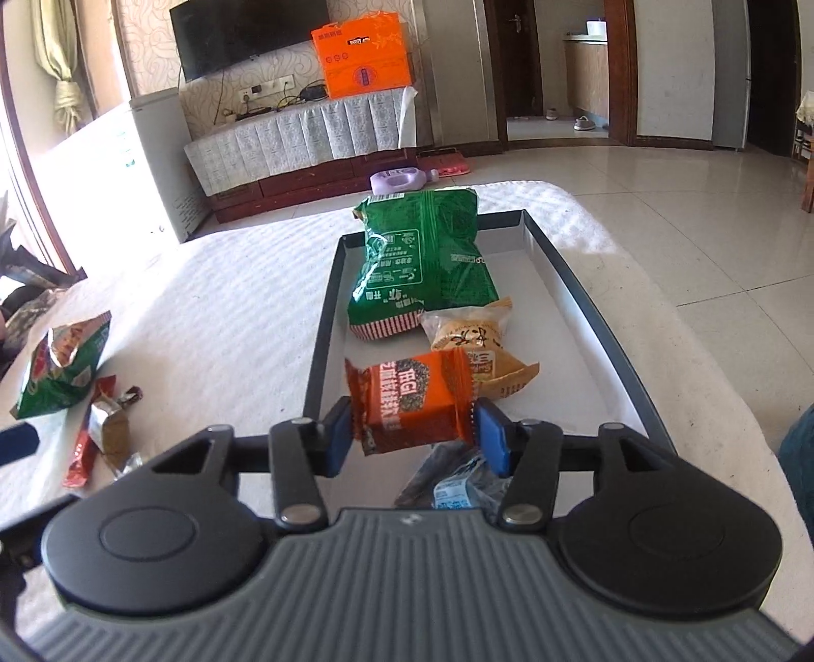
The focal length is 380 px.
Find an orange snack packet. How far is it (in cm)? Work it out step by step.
Location: (416, 401)
Edges: (407, 359), (416, 445)
Apparent size = sqrt((416 - 407)**2 + (445 - 359)**2) = 86 px
True size ~ 3.2 cm
Distance = focal length * true size / apparent size = 380 * 3.2 / 86 = 14.1 cm
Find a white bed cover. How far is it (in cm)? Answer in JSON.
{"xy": [309, 134], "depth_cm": 162.8}
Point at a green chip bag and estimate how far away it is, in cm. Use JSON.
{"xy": [422, 258], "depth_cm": 24.3}
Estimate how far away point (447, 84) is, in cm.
185.2
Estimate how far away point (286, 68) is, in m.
1.752
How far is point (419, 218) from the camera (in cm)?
25.4
